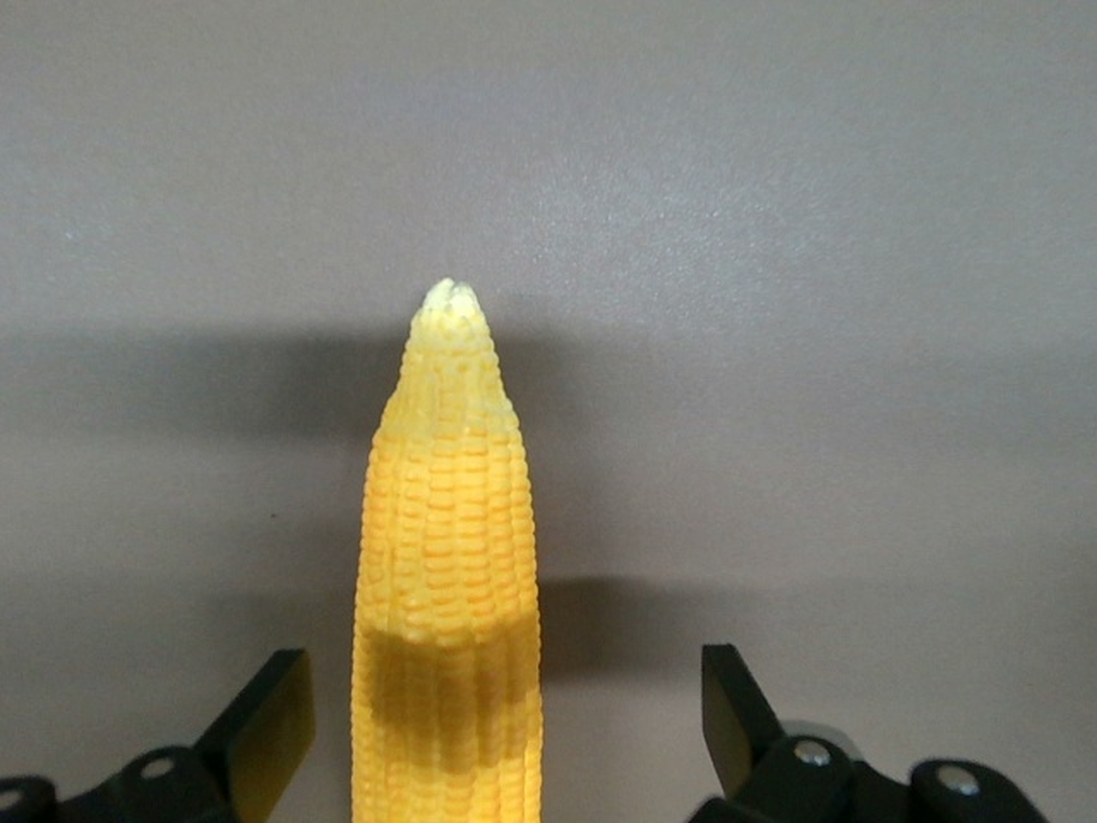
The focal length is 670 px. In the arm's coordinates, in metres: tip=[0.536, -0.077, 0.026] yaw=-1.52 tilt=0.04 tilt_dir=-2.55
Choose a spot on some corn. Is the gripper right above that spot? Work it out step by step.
Corn: pixel (451, 564)
Where the gripper would land: (508, 655)
Gap right in the image ≈ -0.012 m
Gap up in the image ≈ 0.027 m
Image right, in the arm's axes = (cos(yaw), sin(yaw)) = (cos(-1.52), sin(-1.52)) = (0.051, -0.999)
Image up, in the arm's axes = (-sin(yaw), cos(yaw)) = (0.999, 0.051)
Move = gap right * image right + gap up * image up = -0.012 * (0.051, -0.999) + 0.027 * (0.999, 0.051) = (0.026, 0.013) m
Goal = tip + move = (0.536, -0.077) + (0.026, 0.013) = (0.562, -0.064) m
Distance to move = sqrt(0.026^2 + 0.013^2) = 0.029 m
Lined up (within 0.02 m)? 0.029 >= 0.02, so no
